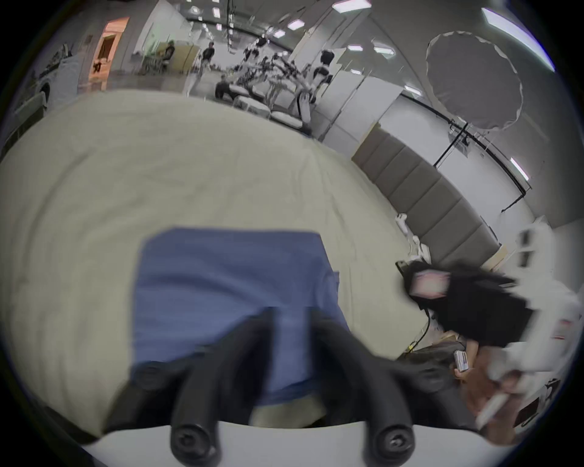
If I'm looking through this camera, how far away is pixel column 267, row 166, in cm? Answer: Approximately 41.7 centimetres
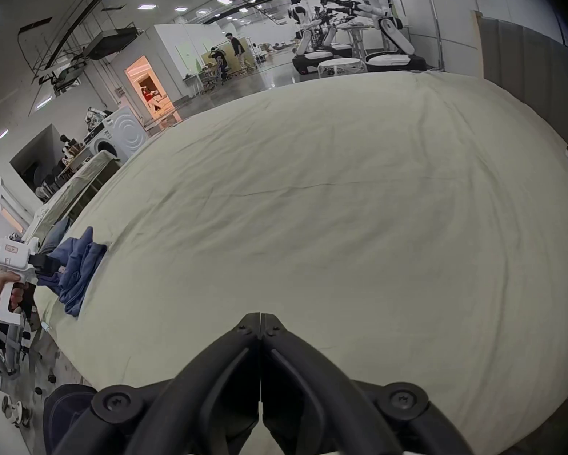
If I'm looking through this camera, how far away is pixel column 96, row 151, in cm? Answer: Approximately 182.9 centimetres
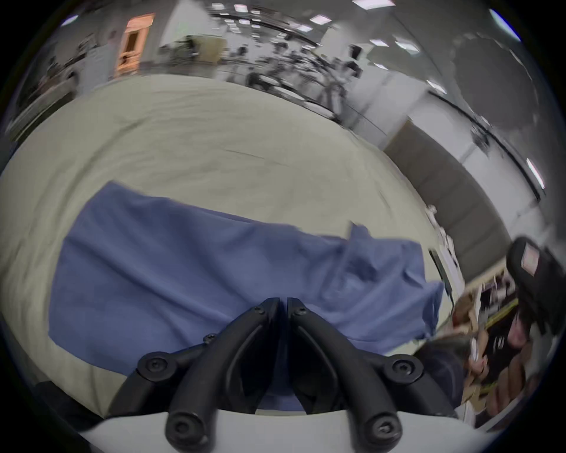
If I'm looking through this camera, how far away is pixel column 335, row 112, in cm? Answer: Approximately 213.1 centimetres
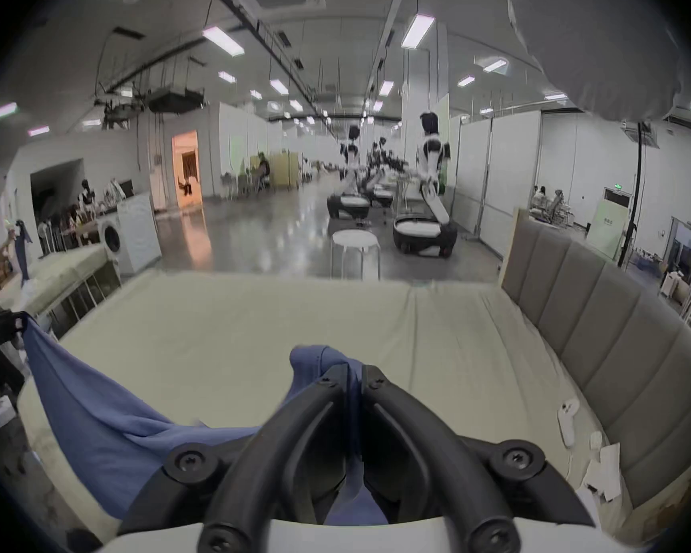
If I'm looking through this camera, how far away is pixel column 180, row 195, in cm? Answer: Approximately 604.2 centimetres
